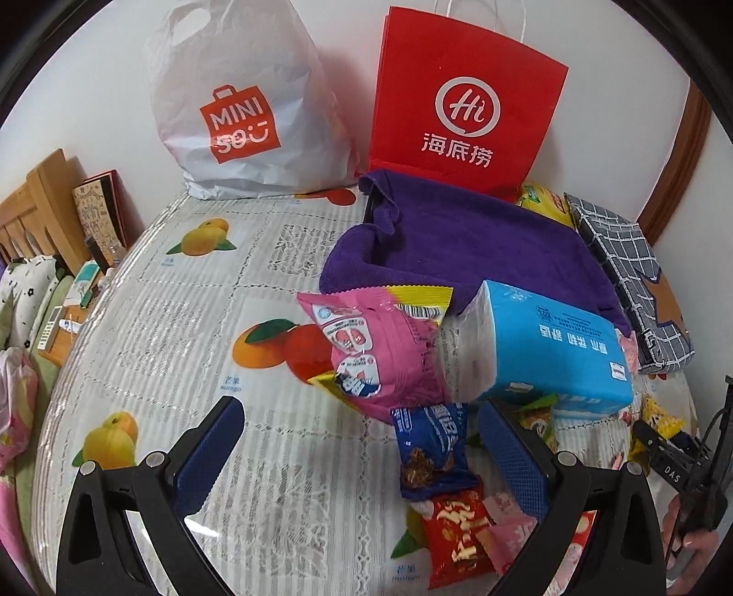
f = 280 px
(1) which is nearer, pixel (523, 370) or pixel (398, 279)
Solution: Pixel (523, 370)
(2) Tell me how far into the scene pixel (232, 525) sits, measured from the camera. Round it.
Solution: 12 centimetres
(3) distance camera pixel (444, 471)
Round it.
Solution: 15 centimetres
